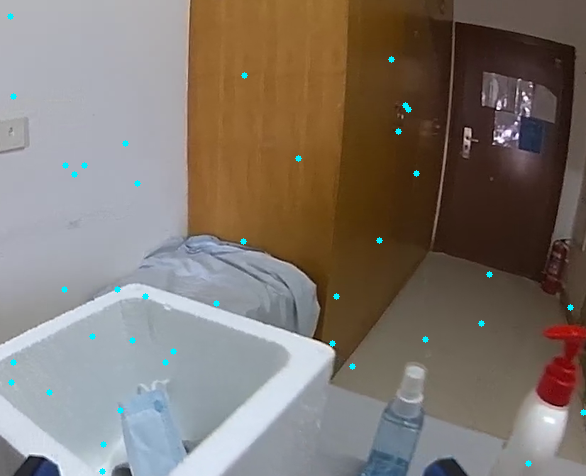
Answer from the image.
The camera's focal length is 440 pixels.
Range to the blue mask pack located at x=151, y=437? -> 26.4 cm
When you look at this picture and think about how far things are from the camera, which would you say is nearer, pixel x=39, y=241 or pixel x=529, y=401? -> pixel x=529, y=401
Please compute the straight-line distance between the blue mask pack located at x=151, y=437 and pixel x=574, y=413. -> 207.9 cm
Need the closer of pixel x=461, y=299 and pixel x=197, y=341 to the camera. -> pixel x=197, y=341
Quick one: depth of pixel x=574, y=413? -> 161.8 cm
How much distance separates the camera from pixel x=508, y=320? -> 252.8 cm
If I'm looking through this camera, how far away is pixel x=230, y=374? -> 28.6 cm
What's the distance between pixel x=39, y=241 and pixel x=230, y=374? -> 101.6 cm
